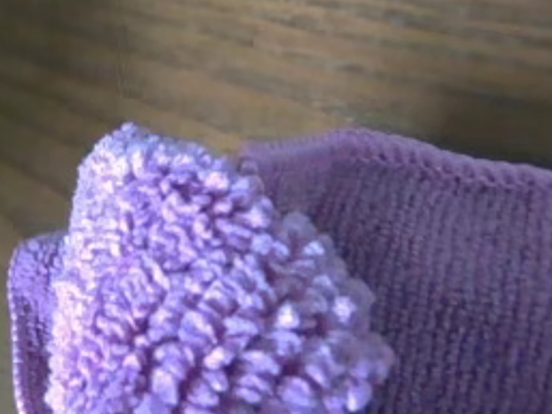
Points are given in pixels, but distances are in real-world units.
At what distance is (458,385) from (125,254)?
80mm

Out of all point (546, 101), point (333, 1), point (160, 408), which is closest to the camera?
point (160, 408)

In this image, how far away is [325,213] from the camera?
0.511ft

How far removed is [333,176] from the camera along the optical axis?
15.9cm

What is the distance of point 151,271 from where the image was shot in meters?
0.087

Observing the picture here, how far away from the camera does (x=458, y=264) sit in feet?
0.489

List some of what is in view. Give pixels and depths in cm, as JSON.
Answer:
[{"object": "fluffy purple wad", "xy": [185, 329], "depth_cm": 8.3}]

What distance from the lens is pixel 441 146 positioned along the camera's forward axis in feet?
0.555

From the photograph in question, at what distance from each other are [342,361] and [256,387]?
0.035 feet

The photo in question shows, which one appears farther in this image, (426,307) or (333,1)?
(333,1)

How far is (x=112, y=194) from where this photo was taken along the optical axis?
94mm

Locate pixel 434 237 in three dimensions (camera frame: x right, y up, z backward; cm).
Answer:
(3.1, -0.6, -15.2)

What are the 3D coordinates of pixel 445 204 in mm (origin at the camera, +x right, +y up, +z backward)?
(33, 0, -154)

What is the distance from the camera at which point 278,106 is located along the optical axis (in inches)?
7.22

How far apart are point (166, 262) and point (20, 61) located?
0.505 feet

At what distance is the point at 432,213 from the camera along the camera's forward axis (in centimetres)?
15.4
